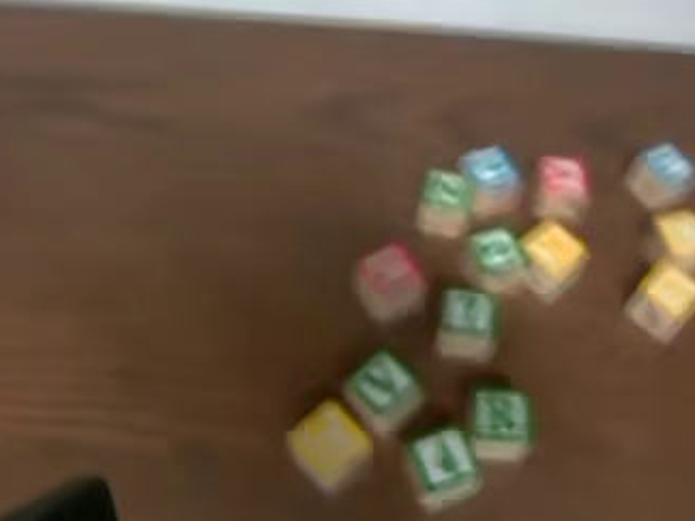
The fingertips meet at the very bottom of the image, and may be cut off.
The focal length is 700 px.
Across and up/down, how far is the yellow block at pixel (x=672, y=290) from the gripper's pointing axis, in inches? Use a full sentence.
To line the gripper up with the yellow block at pixel (x=672, y=290) in its own frame, it should move 5.4 inches right and 5.0 inches down.
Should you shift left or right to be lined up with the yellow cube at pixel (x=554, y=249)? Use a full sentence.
To reach the yellow cube at pixel (x=554, y=249), the hand has to go right.
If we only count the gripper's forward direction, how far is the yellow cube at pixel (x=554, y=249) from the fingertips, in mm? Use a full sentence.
Along the tool axis, the yellow cube at pixel (x=554, y=249) sits beyond the tool tip by 321 millimetres.
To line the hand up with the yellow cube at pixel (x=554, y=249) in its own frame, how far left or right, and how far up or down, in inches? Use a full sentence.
The in-plane displacement from the gripper axis to the yellow cube at pixel (x=554, y=249) amounts to 2.6 inches right and 4.2 inches down.
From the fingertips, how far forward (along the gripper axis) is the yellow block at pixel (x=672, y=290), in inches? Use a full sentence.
Counting only the direction the gripper points, the yellow block at pixel (x=672, y=290) is ahead of the jaw tips by 12.0 inches.
